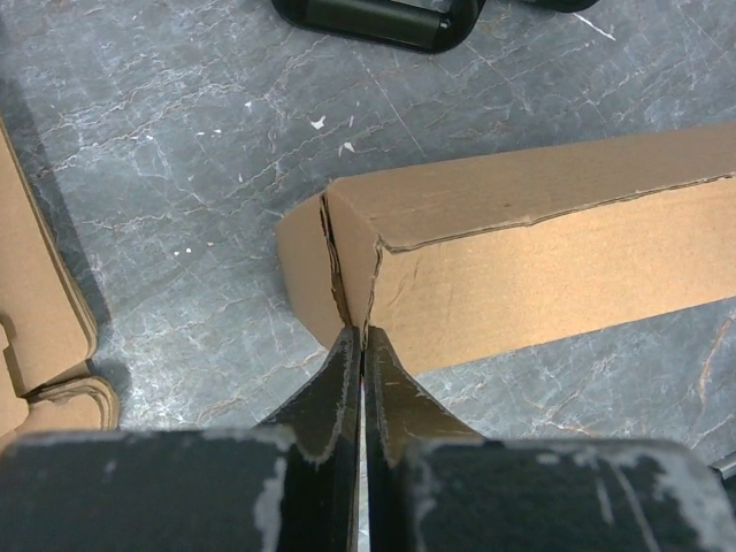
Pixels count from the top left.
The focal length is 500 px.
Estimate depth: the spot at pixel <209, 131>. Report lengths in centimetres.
31.1 centimetres or so.

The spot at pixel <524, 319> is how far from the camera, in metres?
The camera is 0.167 metres from the spot at pixel <524, 319>.

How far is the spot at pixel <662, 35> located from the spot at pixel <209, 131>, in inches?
It's about 14.7 inches.

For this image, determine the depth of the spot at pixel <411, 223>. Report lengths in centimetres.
About 15.5 centimetres from the camera.

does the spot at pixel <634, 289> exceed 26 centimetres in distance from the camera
no

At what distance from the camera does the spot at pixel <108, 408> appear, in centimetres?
26.9 centimetres from the camera.

